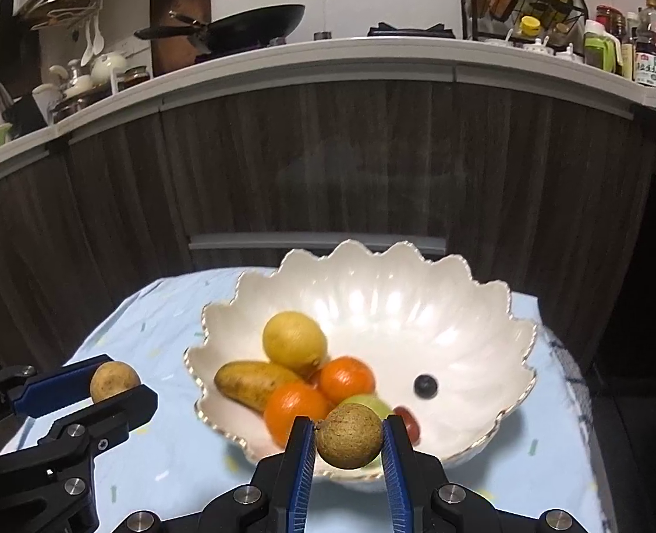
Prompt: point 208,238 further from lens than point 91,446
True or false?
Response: True

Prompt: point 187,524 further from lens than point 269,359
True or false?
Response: False

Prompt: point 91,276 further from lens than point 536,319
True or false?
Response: True

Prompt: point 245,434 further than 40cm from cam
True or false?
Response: False

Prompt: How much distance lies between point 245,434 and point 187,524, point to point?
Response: 18.5cm

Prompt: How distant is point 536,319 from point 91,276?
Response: 109.6cm

